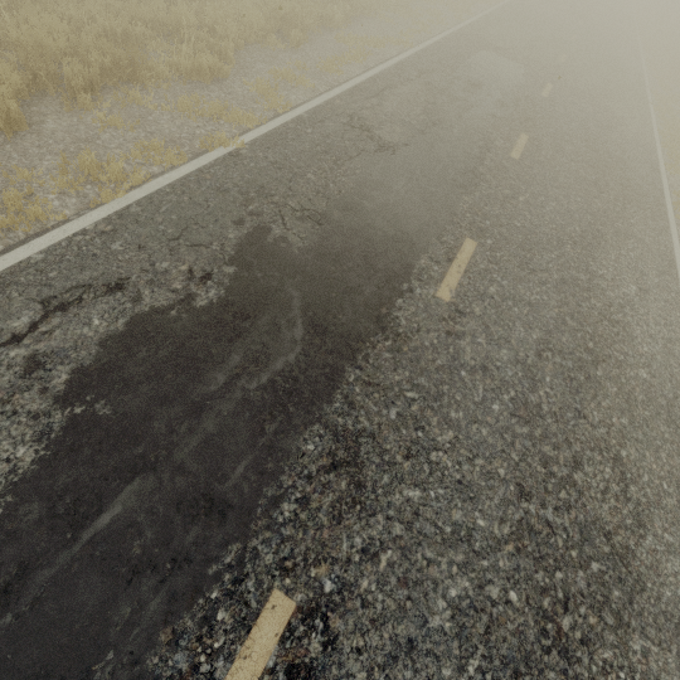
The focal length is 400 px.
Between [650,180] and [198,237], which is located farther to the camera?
[650,180]

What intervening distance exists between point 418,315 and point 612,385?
2536mm

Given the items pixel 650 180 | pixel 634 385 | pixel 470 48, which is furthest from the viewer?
pixel 470 48

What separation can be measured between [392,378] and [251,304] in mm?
1580

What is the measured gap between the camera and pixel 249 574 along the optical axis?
8.66 feet

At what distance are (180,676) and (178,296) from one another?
2.89 metres

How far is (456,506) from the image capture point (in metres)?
3.35

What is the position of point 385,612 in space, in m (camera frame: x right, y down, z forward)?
(0.31, 1.85, 2.74)

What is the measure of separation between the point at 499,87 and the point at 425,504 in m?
11.3

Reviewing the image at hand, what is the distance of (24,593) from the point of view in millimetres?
2281

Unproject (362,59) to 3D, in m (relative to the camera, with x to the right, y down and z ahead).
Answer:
(0.52, -6.70, 9.64)

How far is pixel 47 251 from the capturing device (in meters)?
3.82

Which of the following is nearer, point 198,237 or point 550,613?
point 550,613

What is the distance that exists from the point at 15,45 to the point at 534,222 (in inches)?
324

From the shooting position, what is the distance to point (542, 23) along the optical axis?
18150 mm

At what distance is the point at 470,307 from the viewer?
4.91 m

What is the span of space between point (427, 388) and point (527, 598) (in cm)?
183

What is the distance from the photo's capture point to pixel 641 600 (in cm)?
340

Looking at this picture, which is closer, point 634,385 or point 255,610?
point 255,610

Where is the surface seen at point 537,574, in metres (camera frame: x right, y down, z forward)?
(1.56, 1.86, 3.22)

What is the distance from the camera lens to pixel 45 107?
5353mm

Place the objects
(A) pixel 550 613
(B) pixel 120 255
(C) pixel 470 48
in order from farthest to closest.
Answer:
(C) pixel 470 48, (B) pixel 120 255, (A) pixel 550 613

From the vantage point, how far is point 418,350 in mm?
4249
